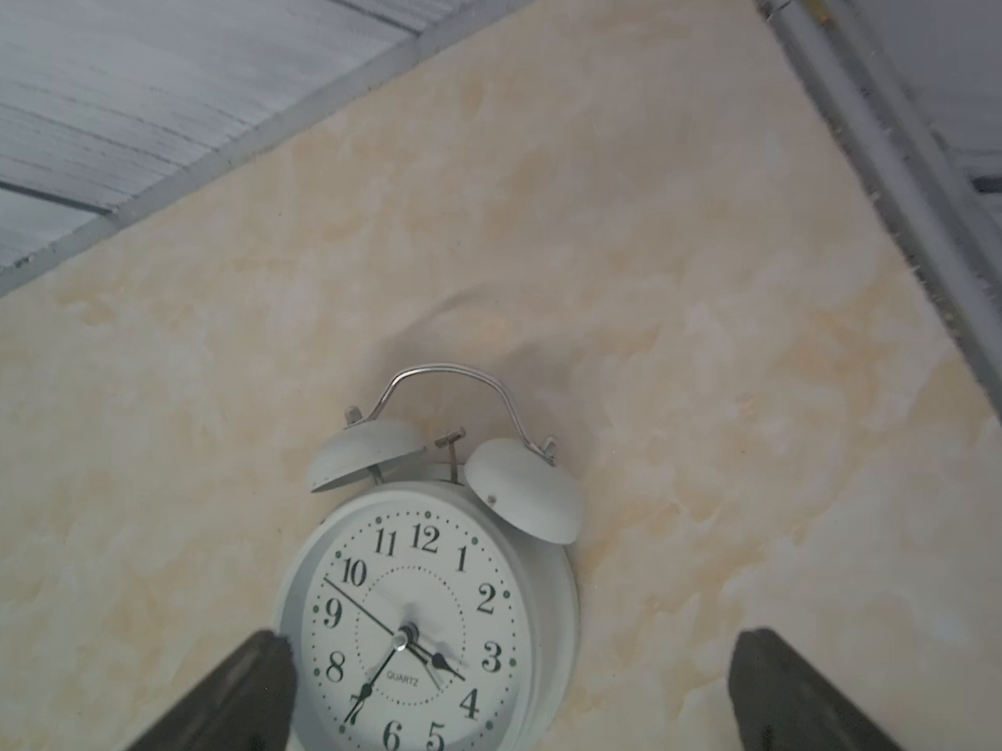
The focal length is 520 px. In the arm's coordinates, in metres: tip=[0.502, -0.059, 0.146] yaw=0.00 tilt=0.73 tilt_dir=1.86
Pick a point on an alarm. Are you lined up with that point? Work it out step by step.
Alarm: pixel (428, 641)
Spot straight below the gripper: (590, 543)
Gap right in the image ≈ -0.052 m
Gap up in the image ≈ -0.028 m
Image right, in the arm's axes = (cos(yaw), sin(yaw)) = (cos(0.00), sin(0.00)) = (1.000, 0.000)
Image up, in the arm's axes = (-sin(yaw), cos(yaw)) = (0.000, 1.000)
Move = gap right · image right + gap up · image up = -0.052 · (1.000, 0.000) + (-0.028) · (0.000, 1.000) = (-0.052, -0.028) m
Goal = tip + move = (0.502, -0.059) + (-0.052, -0.028) = (0.450, -0.087) m
Length of the move = √((-0.052)² + (-0.028)²) = 0.059 m
Lined up (within 0.02 m)? 0.059 ≥ 0.02, so no
